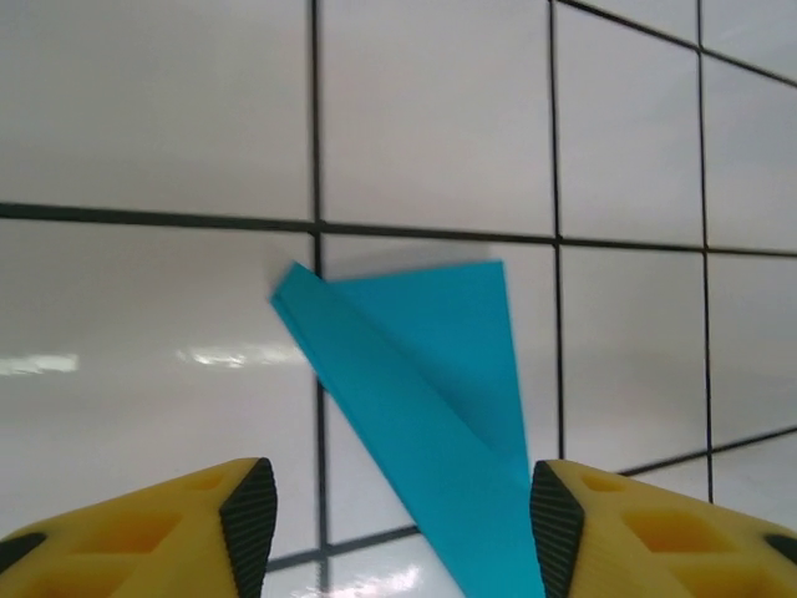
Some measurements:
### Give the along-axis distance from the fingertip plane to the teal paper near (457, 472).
5.9 centimetres

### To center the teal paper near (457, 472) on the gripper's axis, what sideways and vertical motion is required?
Right: 2.0 centimetres; down: 5.8 centimetres

